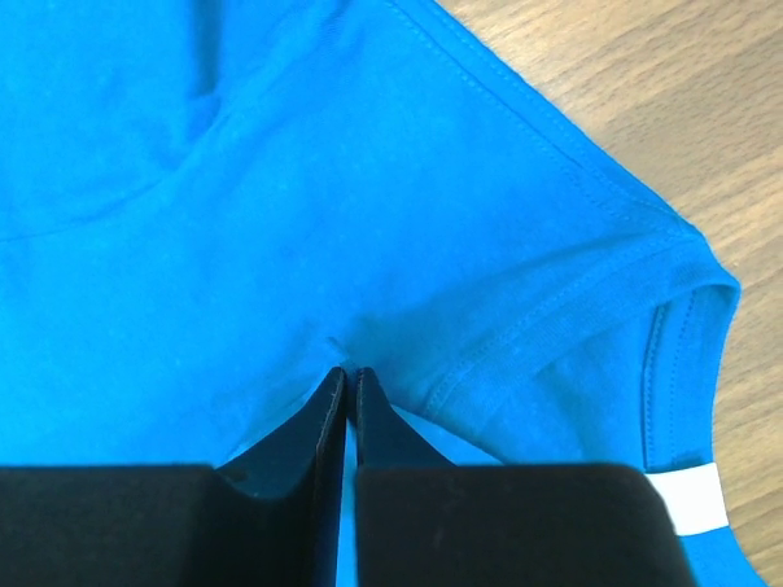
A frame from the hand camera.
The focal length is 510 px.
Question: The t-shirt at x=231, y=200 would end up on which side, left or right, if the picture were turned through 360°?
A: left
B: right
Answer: A

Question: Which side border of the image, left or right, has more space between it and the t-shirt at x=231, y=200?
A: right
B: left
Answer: A

